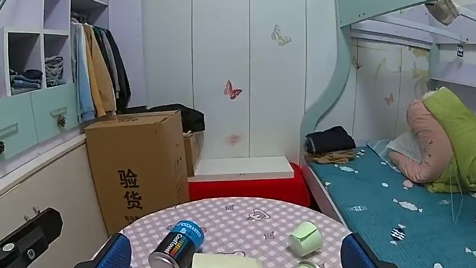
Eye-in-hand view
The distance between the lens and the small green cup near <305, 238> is 45.4 cm.
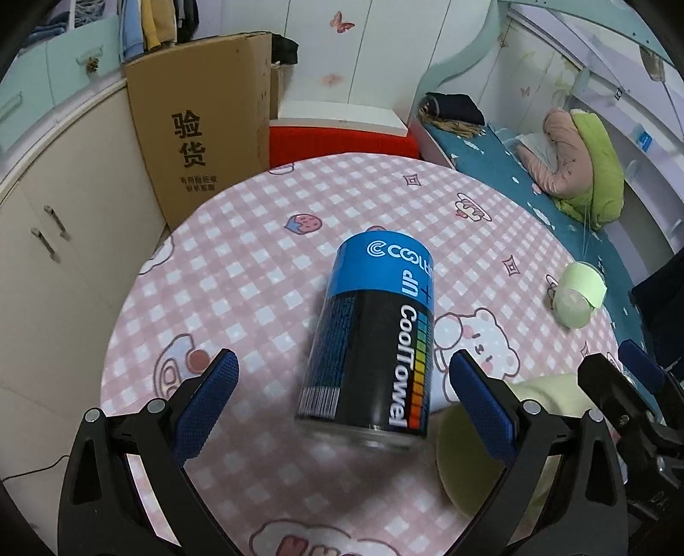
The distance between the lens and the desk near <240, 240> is 21.2 cm.
